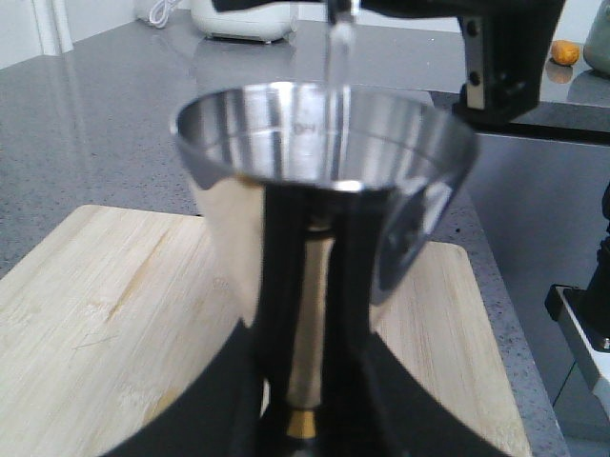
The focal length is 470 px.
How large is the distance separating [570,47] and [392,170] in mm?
1039

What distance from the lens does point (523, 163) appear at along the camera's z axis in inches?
30.20

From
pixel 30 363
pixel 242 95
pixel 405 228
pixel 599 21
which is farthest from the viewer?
pixel 599 21

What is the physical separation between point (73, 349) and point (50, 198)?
0.198m

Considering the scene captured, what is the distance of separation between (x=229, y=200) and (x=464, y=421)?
18.8 cm

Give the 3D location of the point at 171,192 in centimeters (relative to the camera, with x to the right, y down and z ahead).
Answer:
(-11.7, -1.4, 40.8)

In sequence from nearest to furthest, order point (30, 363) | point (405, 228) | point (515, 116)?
point (405, 228) < point (515, 116) < point (30, 363)

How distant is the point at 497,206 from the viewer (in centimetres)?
80.8

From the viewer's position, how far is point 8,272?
0.277 meters

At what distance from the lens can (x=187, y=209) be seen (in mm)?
385

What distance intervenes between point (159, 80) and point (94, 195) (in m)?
0.344

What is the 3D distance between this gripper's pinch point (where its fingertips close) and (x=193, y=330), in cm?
14.6

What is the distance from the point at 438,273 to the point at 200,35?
0.842 metres

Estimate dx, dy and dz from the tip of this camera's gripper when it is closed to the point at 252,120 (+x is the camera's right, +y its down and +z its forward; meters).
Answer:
(-0.014, -0.057, 0.012)

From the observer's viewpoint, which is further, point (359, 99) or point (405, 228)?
point (359, 99)

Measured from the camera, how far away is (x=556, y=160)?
75.5 centimetres

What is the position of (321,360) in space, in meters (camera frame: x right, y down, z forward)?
(0.003, 0.027, 0.084)

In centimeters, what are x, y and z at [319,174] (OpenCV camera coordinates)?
(0.4, -1.1, 14.4)

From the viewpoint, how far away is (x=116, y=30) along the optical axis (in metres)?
0.962

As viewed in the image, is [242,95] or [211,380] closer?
[211,380]

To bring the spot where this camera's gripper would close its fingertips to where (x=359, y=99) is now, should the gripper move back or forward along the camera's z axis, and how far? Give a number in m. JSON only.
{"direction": "forward", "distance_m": 0.018}

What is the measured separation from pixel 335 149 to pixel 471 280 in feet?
0.646

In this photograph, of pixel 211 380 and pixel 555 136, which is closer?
pixel 211 380

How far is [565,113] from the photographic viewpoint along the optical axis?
73.7 cm

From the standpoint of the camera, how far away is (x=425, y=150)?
0.124m

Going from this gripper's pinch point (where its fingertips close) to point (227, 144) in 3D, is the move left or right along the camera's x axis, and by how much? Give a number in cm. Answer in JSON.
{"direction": "left", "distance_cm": 2.0}

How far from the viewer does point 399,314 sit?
0.881ft
